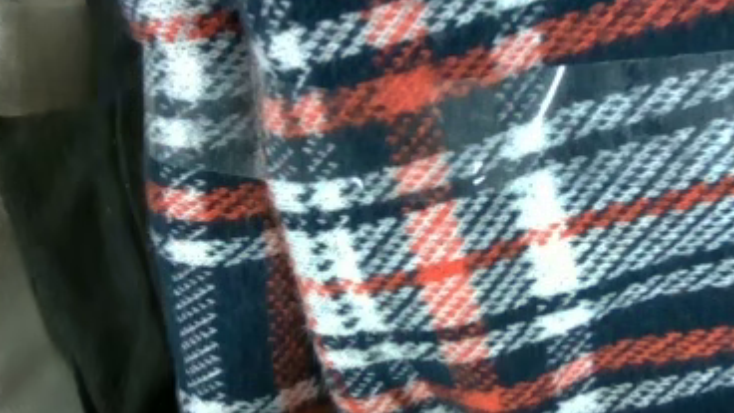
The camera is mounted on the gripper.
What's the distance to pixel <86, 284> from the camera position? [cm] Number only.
11
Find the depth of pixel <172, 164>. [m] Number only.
0.08
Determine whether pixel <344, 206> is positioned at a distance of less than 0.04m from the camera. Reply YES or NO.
NO
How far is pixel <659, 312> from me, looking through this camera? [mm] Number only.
69
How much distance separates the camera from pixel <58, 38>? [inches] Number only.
5
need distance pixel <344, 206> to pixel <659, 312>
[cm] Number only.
4
